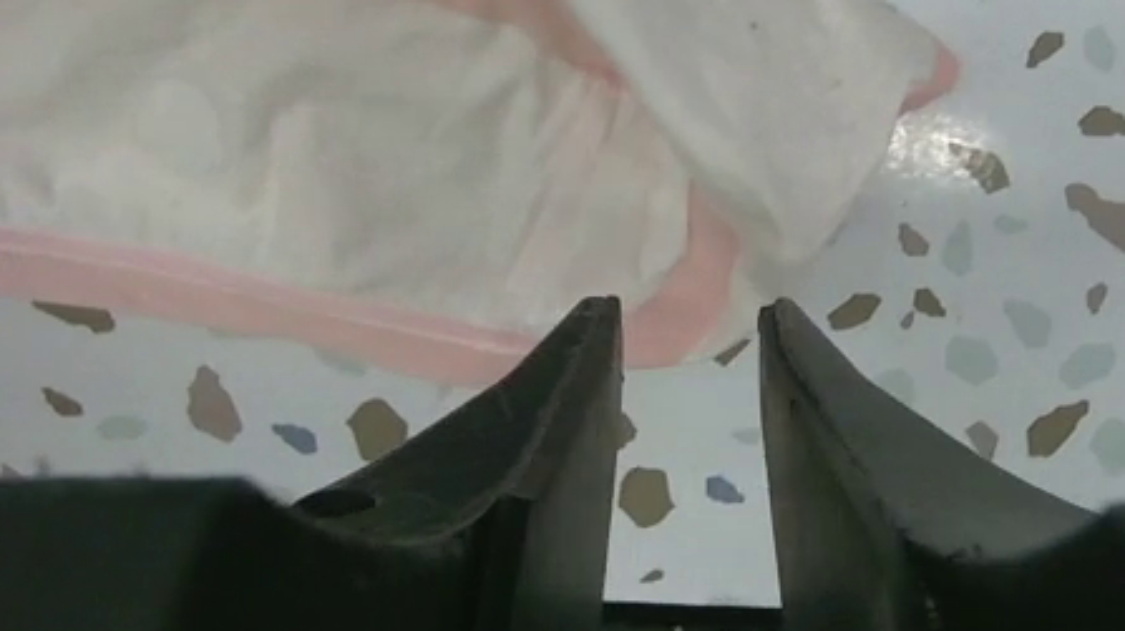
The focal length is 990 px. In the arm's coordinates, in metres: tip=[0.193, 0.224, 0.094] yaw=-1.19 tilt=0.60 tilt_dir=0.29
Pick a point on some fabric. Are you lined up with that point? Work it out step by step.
Fabric: at (260, 46)
Spot straight below the gripper: (667, 175)
Gap right in the picture: about -0.089 m
Gap up in the picture: about 0.031 m
Picture right, in the arm's axes = (cos(yaw), sin(yaw)) = (cos(-1.19), sin(-1.19)) = (0.372, -0.928)
Picture up, in the arm's axes = (-sin(yaw), cos(yaw)) = (0.928, 0.372)
Move = gap right * picture right + gap up * picture up = -0.089 * (0.372, -0.928) + 0.031 * (0.928, 0.372) = (-0.004, 0.094) m
Target = tip + move = (0.193, 0.224) + (-0.004, 0.094) = (0.189, 0.318) m
Distance to move = sqrt((-0.004)^2 + 0.094^2) = 0.094 m
Lined up (within 0.02 m)? 0.094 >= 0.02, so no
